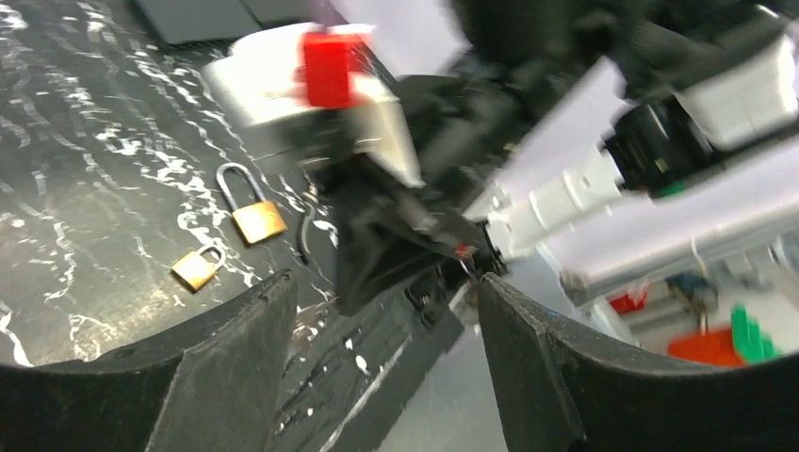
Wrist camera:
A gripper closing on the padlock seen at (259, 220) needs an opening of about 5 centimetres.
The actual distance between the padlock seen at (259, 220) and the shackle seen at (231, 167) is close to 9 centimetres.
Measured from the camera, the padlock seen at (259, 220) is 53 centimetres away.
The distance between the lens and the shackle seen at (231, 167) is 54 centimetres.
